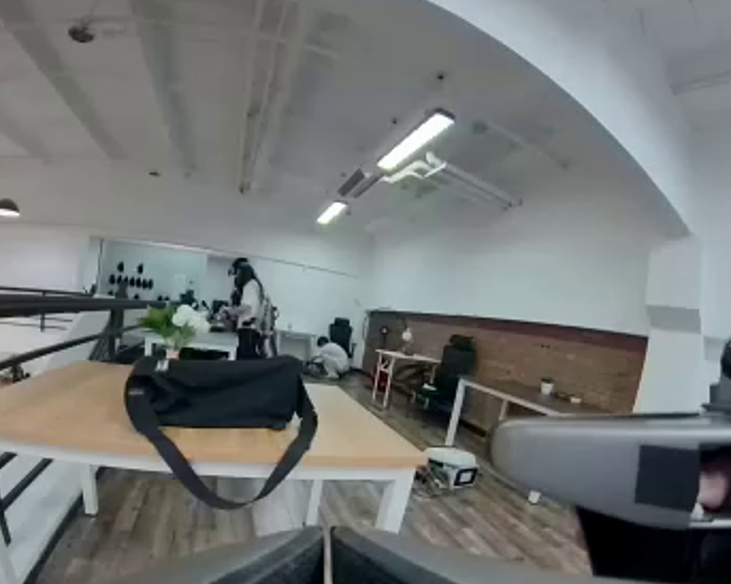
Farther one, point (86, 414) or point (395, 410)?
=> point (395, 410)
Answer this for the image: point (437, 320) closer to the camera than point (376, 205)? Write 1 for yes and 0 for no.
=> 1
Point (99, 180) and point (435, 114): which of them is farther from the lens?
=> point (99, 180)
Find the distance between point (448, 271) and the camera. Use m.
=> roughly 4.60 metres
